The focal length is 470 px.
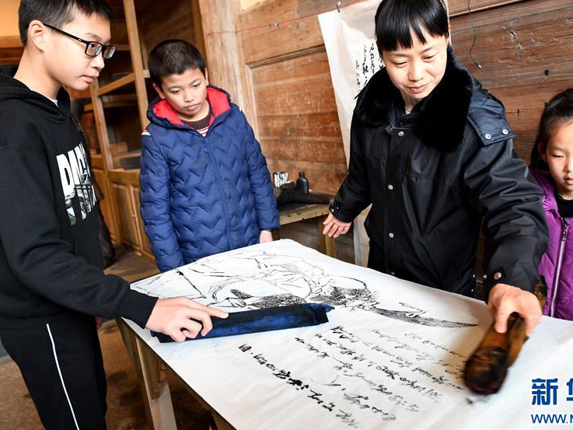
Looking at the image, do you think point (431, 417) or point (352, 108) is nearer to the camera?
point (431, 417)

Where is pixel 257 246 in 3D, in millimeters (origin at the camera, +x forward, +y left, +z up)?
(1623, 99, -110)

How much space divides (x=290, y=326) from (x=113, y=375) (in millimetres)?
1889

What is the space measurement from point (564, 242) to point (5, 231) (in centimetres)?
147

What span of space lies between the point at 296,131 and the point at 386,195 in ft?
5.38

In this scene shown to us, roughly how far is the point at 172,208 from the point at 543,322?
147 centimetres

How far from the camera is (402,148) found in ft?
4.07

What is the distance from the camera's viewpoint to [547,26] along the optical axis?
1491mm

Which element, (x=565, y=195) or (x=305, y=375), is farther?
(x=565, y=195)

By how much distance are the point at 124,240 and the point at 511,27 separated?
13.6 feet

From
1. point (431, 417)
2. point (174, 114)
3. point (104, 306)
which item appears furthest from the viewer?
point (174, 114)

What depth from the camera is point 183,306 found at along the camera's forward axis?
1.02 m

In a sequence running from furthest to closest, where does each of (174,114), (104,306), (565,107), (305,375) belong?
(174,114), (565,107), (104,306), (305,375)

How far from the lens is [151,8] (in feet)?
13.2

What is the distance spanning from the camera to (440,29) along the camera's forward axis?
3.47 feet

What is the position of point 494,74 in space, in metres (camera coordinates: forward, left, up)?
(1.69, -0.77, 0.52)

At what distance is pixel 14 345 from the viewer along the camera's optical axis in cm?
119

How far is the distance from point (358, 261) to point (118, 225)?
3.01m

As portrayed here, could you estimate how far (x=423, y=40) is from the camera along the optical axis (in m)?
1.04

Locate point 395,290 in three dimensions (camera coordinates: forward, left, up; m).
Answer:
(1.15, -0.27, -0.19)

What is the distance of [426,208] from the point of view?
1224mm

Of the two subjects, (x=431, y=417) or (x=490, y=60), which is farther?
(x=490, y=60)

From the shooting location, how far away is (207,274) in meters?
1.40
